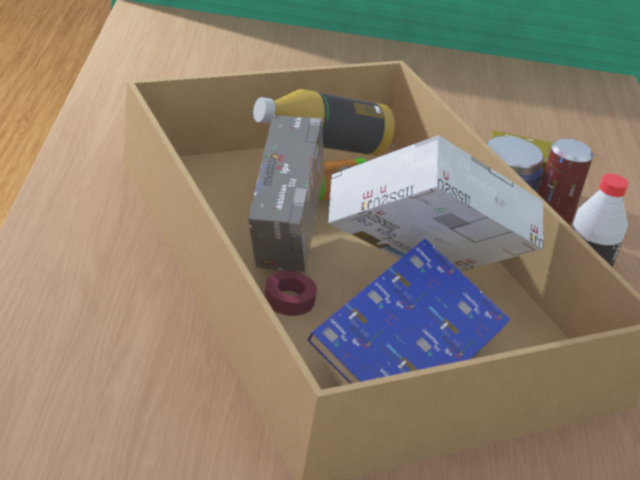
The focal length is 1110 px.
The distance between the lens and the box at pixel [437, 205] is 1.17 m.
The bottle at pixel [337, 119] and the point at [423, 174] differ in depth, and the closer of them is the point at [423, 174].
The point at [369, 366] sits 1.13 m from the camera.
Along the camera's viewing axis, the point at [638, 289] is 1.40 m out.
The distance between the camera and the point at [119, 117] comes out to 1.57 m.
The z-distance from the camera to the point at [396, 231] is 1.24 m.
